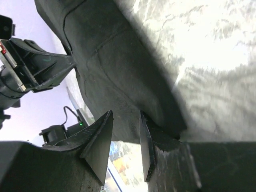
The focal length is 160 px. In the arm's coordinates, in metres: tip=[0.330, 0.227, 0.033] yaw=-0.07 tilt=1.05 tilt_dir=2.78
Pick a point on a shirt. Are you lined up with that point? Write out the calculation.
Shirt: at (116, 72)
Spot straight below the gripper: (133, 111)
Offset right in the picture ≈ -0.018 m
Offset up in the picture ≈ 0.037 m
Picture right, in the arm's axes = (cos(yaw), sin(yaw)) = (cos(-0.07), sin(-0.07)) = (0.998, -0.070)
Picture up, in the arm's axes = (-sin(yaw), cos(yaw)) = (0.070, 0.998)
Move = offset right · picture right + offset up · picture up = -0.018 · (0.998, -0.070) + 0.037 · (0.070, 0.998) = (-0.015, 0.038) m
Target = tip + move = (0.330, 0.227) + (-0.015, 0.038) = (0.315, 0.265) m
Length of the move = √((-0.015)² + 0.038²) = 0.041 m
Lined up (within 0.02 m)? 0.041 ≥ 0.02, so no
